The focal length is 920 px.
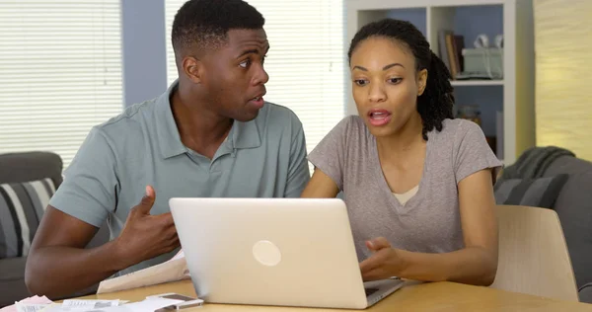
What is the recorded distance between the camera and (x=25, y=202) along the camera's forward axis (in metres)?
4.34

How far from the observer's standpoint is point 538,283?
85.4 inches

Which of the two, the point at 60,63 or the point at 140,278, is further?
the point at 60,63

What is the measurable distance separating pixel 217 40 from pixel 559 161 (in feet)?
5.71

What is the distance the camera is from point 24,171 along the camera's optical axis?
460 centimetres

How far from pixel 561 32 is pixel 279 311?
294cm

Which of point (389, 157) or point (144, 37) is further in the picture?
point (144, 37)

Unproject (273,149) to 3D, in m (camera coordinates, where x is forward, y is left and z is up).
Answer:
(2.39, 0.06, 0.02)

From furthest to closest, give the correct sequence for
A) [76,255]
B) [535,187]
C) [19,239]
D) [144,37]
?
[144,37] > [19,239] > [535,187] > [76,255]

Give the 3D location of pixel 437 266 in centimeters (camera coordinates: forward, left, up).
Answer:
(182, -28, -22)

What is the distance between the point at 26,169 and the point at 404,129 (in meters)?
2.90

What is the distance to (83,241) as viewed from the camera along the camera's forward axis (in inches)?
85.4

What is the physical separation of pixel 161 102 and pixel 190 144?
138 millimetres

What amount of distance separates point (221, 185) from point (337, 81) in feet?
11.9

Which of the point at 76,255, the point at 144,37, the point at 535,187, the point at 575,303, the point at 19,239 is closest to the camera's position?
the point at 575,303

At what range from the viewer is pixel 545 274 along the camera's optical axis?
2160mm

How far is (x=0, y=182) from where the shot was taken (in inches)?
177

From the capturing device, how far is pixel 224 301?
1717mm

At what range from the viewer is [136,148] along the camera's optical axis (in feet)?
7.41

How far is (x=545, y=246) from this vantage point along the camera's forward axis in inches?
84.9

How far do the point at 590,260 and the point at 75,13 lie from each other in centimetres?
356

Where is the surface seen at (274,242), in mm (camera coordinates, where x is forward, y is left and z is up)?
(1604, 37, -150)

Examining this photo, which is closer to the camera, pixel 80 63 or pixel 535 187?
pixel 535 187
